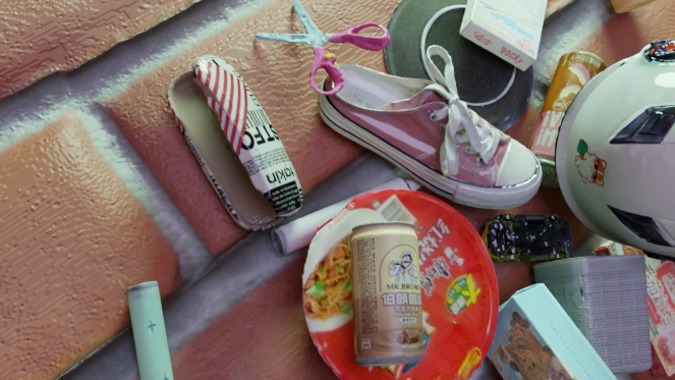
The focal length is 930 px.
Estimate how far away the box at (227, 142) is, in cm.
84.6
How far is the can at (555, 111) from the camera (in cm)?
100.8
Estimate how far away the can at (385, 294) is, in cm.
79.1
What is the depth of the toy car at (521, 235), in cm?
96.0
